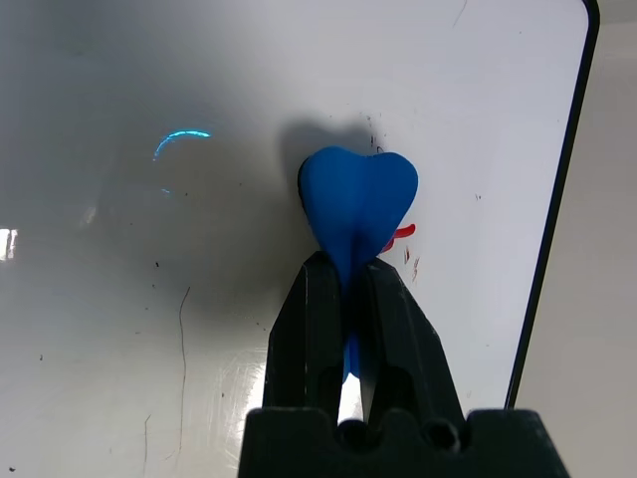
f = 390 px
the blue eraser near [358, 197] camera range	11.4 cm
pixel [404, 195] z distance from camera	11.8 cm
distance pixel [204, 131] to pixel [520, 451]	10.0 cm
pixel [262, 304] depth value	13.0 cm
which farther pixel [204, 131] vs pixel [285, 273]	pixel [285, 273]
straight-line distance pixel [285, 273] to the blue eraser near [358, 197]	3.7 cm
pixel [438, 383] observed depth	7.5 cm
